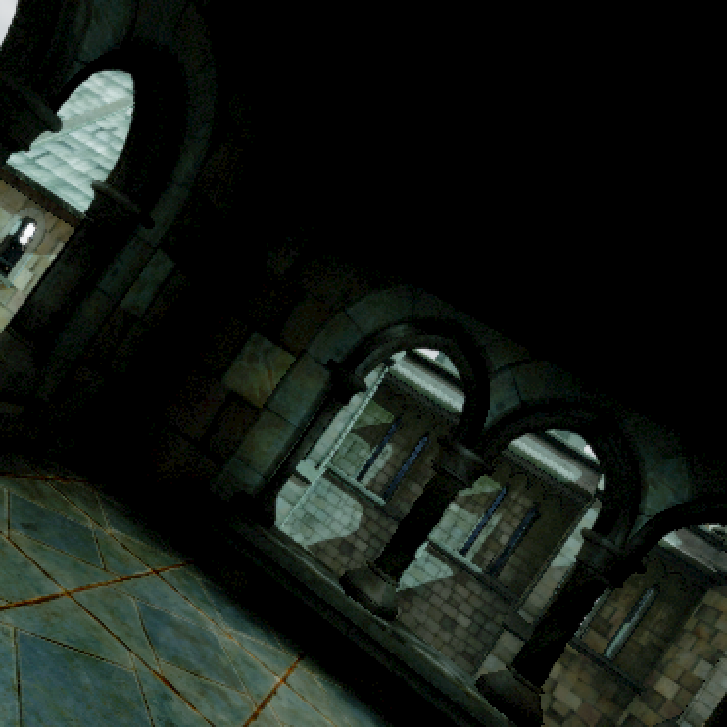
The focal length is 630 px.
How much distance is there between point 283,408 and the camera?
406 cm

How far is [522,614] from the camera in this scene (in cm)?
1793

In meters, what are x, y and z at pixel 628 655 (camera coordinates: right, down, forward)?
(7.06, 7.99, 17.93)

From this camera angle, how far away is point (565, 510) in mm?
18841

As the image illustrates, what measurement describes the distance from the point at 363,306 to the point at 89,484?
6.97ft

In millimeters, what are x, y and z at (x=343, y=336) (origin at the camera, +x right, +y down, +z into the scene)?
(-148, -171, 4133)

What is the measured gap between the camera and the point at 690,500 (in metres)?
3.75

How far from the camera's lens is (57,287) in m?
3.16

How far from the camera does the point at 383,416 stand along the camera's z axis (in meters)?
19.9

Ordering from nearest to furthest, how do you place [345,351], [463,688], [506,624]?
[463,688] → [345,351] → [506,624]

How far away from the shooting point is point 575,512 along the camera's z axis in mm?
18829

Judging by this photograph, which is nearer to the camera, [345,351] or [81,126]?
[345,351]

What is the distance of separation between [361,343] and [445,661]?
202 centimetres

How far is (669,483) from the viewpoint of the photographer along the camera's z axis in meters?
3.78

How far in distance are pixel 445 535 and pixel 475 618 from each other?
2.38 metres

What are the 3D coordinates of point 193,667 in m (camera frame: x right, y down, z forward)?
(-0.72, 1.28, 2.52)

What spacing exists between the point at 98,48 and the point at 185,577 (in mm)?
2695

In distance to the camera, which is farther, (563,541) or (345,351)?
(563,541)

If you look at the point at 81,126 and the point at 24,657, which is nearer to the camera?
the point at 24,657

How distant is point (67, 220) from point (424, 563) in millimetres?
14269

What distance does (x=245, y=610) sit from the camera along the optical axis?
3.63 metres

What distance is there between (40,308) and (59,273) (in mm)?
215

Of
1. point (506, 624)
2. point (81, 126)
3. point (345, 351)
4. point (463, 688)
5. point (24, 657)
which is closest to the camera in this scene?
point (24, 657)
